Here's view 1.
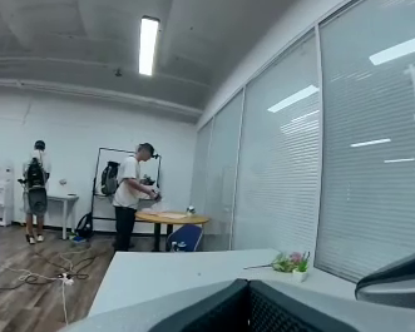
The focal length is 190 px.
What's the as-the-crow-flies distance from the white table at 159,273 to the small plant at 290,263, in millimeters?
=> 623 millimetres
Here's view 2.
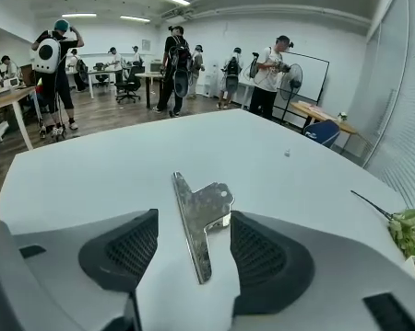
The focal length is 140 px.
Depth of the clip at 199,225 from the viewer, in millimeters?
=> 185 millimetres
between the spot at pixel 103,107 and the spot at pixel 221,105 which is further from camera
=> the spot at pixel 221,105
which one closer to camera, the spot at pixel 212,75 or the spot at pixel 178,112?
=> the spot at pixel 178,112
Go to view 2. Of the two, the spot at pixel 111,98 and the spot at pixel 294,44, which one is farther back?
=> the spot at pixel 111,98
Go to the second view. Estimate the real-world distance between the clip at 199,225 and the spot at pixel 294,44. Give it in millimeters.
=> 4119 millimetres
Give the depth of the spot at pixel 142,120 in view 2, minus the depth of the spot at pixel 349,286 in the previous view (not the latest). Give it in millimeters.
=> 1711 millimetres
